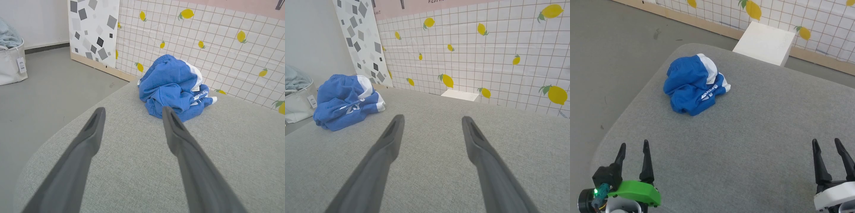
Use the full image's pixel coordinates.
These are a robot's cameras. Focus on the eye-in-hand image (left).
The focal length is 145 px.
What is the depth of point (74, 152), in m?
0.071
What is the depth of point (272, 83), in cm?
74.5
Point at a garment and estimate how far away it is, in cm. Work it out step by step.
Location: (174, 87)
Edge pixels: (154, 61), (191, 118)
Size in the image = sqrt((191 - 154)^2 + (118 - 61)^2) = 68 px
Physical size ≈ 15.2 cm
Depth = focal length * physical size / size in the image = 145 * 15.2 / 68 = 32.4 cm
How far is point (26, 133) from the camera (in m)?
0.713
